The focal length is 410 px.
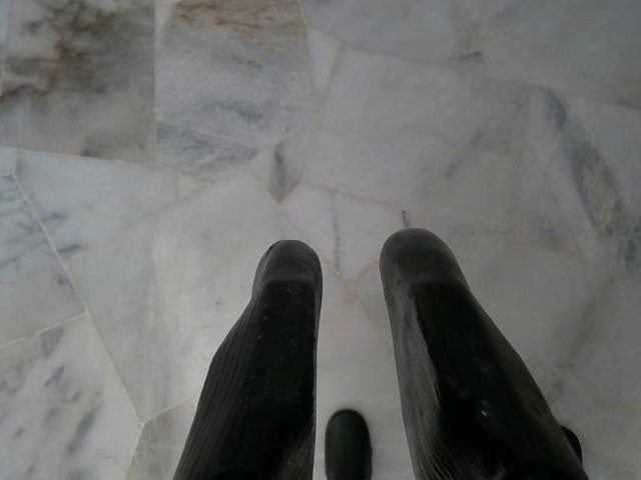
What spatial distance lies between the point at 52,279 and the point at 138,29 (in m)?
0.536

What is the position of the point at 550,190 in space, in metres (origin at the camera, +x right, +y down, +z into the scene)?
(0.408, -0.099, 0.740)

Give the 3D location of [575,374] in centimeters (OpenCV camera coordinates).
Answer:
(40.3, 21.2, 65.9)

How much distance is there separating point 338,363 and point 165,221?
0.395 meters

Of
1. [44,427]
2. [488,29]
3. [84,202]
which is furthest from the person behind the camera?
[488,29]

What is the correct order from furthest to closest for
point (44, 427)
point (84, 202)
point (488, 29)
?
point (488, 29), point (84, 202), point (44, 427)

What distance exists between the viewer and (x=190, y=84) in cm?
79.8

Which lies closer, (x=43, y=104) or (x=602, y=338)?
(x=602, y=338)

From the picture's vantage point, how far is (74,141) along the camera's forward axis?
776 mm

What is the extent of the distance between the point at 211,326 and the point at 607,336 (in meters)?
0.660

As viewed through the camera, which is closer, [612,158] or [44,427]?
[44,427]

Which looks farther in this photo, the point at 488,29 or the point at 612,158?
the point at 488,29

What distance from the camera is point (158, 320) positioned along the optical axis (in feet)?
2.256

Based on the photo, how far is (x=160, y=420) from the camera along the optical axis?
649 mm

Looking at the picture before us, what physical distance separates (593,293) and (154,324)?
2.460 feet

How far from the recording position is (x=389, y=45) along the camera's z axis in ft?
2.708

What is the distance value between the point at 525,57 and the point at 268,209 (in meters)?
0.619

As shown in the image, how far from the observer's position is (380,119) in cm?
77.6

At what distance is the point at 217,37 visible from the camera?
826 mm

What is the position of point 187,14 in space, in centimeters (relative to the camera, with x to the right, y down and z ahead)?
(-29.4, -48.5, 84.3)

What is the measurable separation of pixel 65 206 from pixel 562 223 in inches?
35.69

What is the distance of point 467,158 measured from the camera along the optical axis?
75.6 centimetres

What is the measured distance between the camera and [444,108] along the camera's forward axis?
0.787 m
